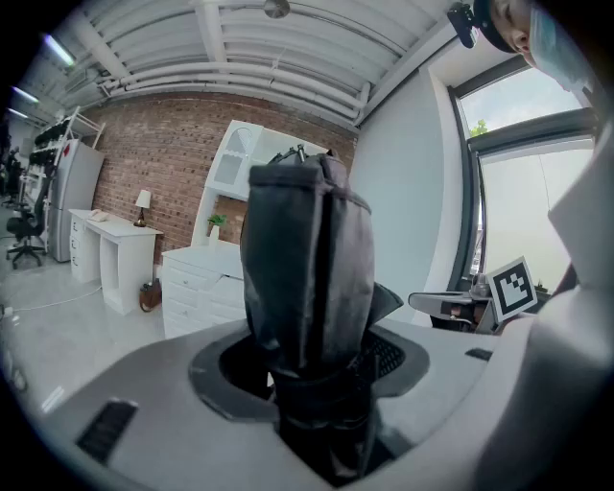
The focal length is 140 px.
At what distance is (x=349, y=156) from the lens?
5.258 ft

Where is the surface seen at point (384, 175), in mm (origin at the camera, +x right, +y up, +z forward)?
(609, 560, 1028)

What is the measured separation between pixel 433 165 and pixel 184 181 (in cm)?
211.4

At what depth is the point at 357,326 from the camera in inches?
2.89

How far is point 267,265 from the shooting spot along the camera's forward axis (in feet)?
0.211

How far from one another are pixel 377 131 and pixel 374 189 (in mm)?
738

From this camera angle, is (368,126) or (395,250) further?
(368,126)

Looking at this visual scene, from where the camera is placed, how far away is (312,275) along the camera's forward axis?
0.062 m

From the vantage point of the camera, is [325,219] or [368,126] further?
[368,126]

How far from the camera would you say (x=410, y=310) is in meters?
0.578

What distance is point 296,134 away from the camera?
1.430m

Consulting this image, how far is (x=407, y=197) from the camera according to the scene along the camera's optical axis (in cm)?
78.8

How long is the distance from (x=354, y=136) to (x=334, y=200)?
85.01 inches

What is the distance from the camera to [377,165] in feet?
3.717

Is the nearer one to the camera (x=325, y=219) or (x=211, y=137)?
(x=325, y=219)

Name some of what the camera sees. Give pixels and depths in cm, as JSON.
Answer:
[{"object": "umbrella", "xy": [308, 279], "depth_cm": 6.2}]

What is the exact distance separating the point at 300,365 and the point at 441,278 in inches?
34.07

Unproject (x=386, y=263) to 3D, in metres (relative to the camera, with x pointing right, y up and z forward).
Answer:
(0.489, -0.119, 0.849)
